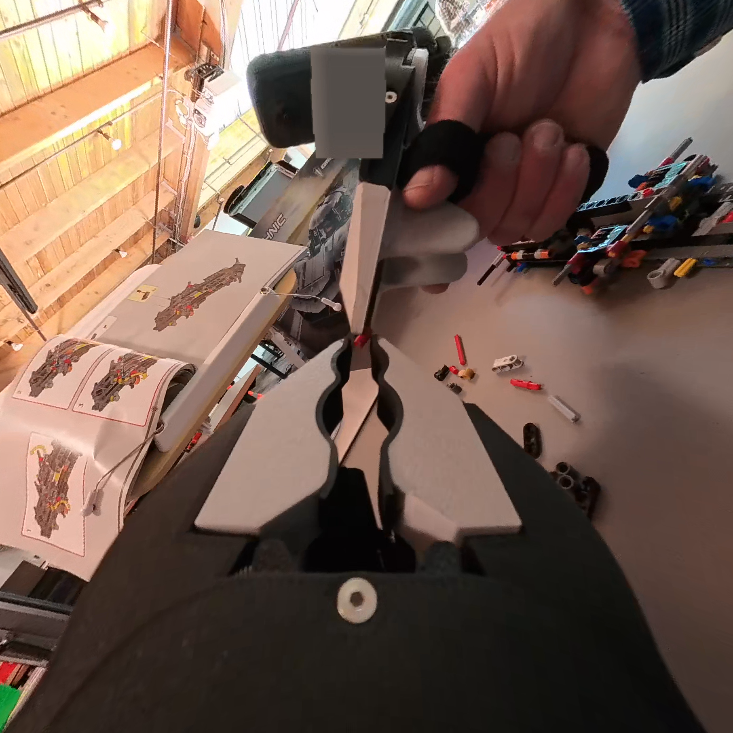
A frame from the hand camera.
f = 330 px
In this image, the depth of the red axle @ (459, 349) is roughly 12.3 inches.
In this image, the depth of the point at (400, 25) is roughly 194.2 inches.
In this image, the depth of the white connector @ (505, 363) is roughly 9.7 inches.
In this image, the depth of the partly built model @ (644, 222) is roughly 7.7 inches.
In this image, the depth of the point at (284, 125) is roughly 8.1 inches.
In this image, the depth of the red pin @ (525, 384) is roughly 8.8 inches.
